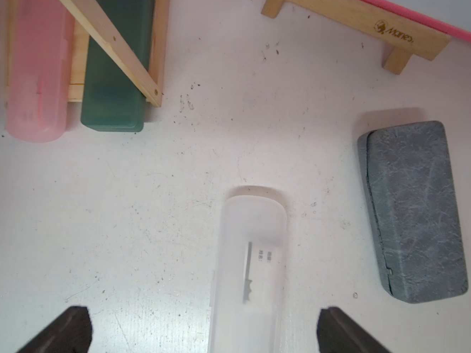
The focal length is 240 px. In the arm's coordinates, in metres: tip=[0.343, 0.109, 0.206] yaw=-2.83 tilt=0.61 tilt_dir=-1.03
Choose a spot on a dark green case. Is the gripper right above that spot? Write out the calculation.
Dark green case: at (114, 102)
Where the gripper would land: (232, 255)
Offset right in the image ≈ -0.135 m
Offset up in the image ≈ 0.162 m
Image right, in the arm's axes = (cos(yaw), sin(yaw)) = (cos(-2.83), sin(-2.83)) = (-0.952, -0.307)
Image up, in the arm's axes = (-sin(yaw), cos(yaw)) = (0.307, -0.952)
Move = offset right * image right + offset up * image up = -0.135 * (-0.952, -0.307) + 0.162 * (0.307, -0.952) = (0.178, -0.113) m
Goal = tip + move = (0.343, 0.109) + (0.178, -0.113) = (0.521, -0.004) m
Distance to move = sqrt(0.178^2 + (-0.113)^2) = 0.211 m
Lined up (within 0.02 m)? 0.211 >= 0.02, so no
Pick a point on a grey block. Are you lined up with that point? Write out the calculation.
Grey block: at (404, 161)
Where the gripper would land: (232, 255)
Offset right in the image ≈ 0.170 m
Offset up in the image ≈ 0.092 m
Image right, in the arm's axes = (cos(yaw), sin(yaw)) = (cos(-2.83), sin(-2.83)) = (-0.952, -0.307)
Image up, in the arm's axes = (-sin(yaw), cos(yaw)) = (0.307, -0.952)
Move = offset right * image right + offset up * image up = 0.170 * (-0.952, -0.307) + 0.092 * (0.307, -0.952) = (-0.134, -0.140) m
Goal = tip + move = (0.343, 0.109) + (-0.134, -0.140) = (0.209, -0.031) m
Distance to move = sqrt((-0.134)^2 + (-0.140)^2) = 0.194 m
Lined up (within 0.02 m)? 0.194 >= 0.02, so no
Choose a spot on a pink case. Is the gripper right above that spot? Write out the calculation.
Pink case: at (45, 22)
Where the gripper would land: (232, 255)
Offset right in the image ≈ -0.243 m
Offset up in the image ≈ 0.275 m
Image right, in the arm's axes = (cos(yaw), sin(yaw)) = (cos(-2.83), sin(-2.83)) = (-0.952, -0.307)
Image up, in the arm's axes = (-sin(yaw), cos(yaw)) = (0.307, -0.952)
Move = offset right * image right + offset up * image up = -0.243 * (-0.952, -0.307) + 0.275 * (0.307, -0.952) = (0.316, -0.187) m
Goal = tip + move = (0.343, 0.109) + (0.316, -0.187) = (0.659, -0.078) m
Distance to move = sqrt(0.316^2 + (-0.187)^2) = 0.367 m
Lined up (within 0.02 m)? 0.367 >= 0.02, so no
